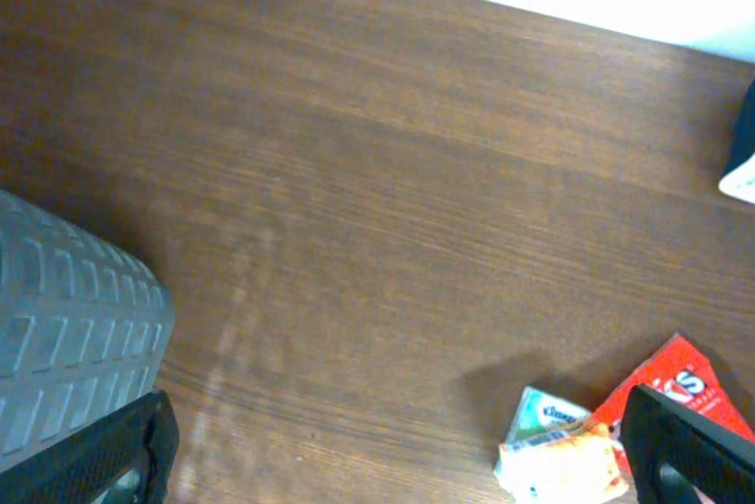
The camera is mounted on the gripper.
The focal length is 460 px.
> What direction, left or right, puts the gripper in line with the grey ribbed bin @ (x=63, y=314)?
left
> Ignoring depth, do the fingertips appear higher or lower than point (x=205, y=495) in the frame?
higher
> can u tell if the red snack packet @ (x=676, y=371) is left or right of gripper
right
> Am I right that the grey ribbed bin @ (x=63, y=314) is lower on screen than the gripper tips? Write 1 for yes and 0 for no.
0
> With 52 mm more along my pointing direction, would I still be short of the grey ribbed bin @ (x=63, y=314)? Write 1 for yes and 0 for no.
1
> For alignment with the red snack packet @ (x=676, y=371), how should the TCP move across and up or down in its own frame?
right 221 mm; down 174 mm
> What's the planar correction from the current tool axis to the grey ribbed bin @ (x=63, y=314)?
left 170 mm; down 55 mm
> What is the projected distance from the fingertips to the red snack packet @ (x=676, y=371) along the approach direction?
~215 mm
